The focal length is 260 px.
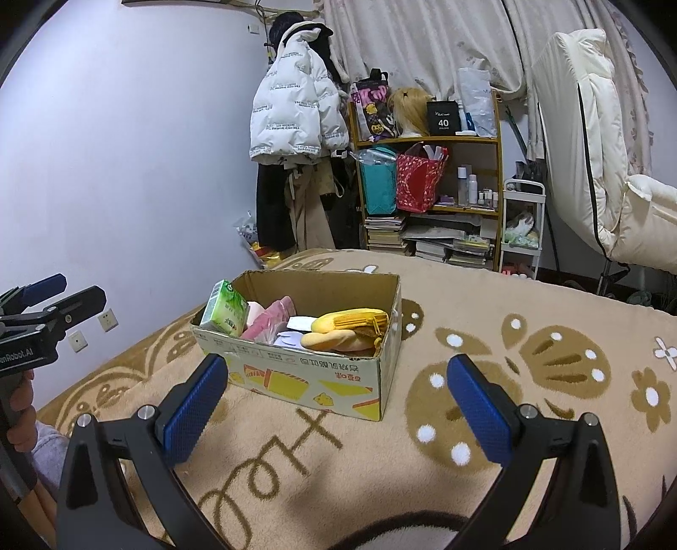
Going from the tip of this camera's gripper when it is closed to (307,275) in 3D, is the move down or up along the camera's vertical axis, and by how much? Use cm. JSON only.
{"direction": "up", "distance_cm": 4.4}

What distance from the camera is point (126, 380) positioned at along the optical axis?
0.344 metres

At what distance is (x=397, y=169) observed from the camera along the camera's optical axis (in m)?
1.059

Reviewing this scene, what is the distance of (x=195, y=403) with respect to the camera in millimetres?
74

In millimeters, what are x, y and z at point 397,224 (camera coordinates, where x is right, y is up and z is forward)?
(284, 269, 1219)

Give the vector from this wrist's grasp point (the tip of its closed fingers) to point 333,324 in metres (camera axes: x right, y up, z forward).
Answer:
(-0.005, -0.006, 0.125)

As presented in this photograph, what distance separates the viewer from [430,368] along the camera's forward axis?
1.045 feet

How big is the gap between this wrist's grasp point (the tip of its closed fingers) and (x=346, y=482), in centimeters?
17.8

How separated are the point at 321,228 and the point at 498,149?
0.935m

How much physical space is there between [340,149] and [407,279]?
82.4cm

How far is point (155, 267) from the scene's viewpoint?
3.415 ft

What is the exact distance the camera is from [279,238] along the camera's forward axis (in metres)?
1.305

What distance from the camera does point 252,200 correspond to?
1.397 meters

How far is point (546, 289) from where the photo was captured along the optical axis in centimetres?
42.8

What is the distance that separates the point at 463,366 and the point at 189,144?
1428 mm

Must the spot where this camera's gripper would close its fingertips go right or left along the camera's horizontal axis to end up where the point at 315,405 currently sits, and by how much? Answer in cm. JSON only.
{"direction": "left", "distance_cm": 2.8}

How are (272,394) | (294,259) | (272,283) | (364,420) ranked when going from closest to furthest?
(364,420), (272,394), (272,283), (294,259)

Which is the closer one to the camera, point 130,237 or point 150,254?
point 130,237

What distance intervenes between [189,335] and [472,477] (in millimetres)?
529

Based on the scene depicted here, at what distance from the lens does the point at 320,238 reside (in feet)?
4.443

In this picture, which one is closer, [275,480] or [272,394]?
[275,480]

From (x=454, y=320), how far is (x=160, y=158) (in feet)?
4.381

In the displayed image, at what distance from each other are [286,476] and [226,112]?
1563mm

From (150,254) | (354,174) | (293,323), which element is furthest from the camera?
(354,174)

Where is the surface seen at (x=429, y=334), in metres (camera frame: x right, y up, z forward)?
(0.140, -0.082, 0.377)

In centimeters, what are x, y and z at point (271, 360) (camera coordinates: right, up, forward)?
(-6.9, -8.2, 25.6)
